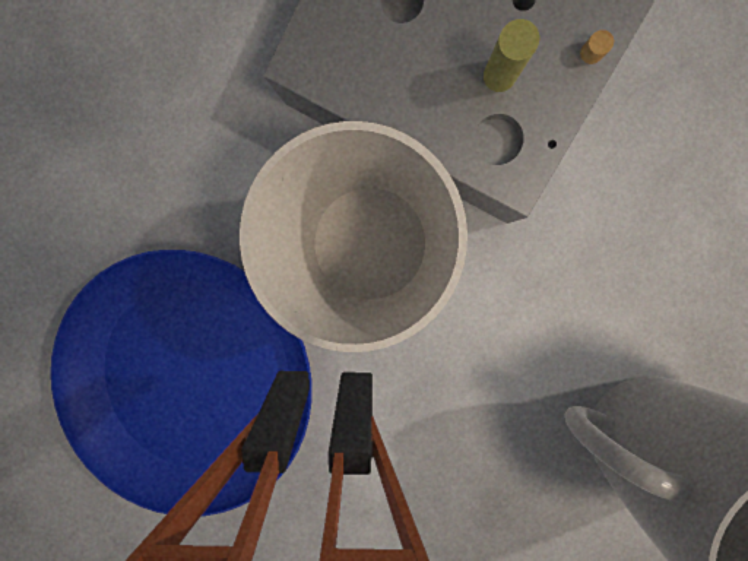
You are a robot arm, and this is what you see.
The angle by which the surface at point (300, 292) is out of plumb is 6 degrees.
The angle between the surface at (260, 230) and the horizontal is 85 degrees.
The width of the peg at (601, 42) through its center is 11 mm.
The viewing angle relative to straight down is 6 degrees.
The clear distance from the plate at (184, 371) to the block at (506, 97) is 98 mm.
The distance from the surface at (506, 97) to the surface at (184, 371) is 248 mm.
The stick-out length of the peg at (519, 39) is 29 mm.
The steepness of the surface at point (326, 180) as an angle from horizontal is 84 degrees.
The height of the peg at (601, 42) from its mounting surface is 8 mm.
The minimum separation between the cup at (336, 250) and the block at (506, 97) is 9 mm.
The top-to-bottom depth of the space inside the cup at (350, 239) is 78 mm.
